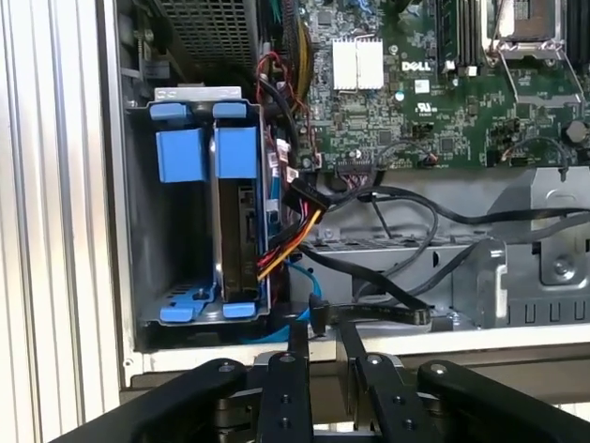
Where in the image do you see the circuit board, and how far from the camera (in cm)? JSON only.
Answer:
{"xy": [417, 99], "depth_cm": 33.5}

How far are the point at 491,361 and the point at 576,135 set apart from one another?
0.862ft

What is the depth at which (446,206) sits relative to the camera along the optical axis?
352 millimetres

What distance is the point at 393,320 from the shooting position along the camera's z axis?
0.592ft

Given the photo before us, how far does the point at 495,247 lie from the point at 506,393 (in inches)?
5.12

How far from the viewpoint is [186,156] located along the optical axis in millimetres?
192

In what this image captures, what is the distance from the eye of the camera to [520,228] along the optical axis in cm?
26.9

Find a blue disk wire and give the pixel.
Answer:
(316, 284)

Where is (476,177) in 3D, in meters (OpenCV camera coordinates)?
(0.173, -0.042, 0.353)

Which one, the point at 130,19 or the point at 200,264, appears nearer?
the point at 130,19

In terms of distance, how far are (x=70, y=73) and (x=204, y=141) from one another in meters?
0.23

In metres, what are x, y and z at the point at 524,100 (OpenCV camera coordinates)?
(0.192, -0.101, 0.307)

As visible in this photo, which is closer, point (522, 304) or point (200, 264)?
point (522, 304)

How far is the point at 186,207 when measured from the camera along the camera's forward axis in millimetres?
306

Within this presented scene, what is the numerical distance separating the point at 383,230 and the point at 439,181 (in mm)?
71

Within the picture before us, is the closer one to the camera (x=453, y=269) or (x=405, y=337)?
(x=405, y=337)

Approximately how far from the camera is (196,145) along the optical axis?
0.19 metres

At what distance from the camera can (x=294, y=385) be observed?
96mm

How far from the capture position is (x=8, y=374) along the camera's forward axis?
1.130 feet
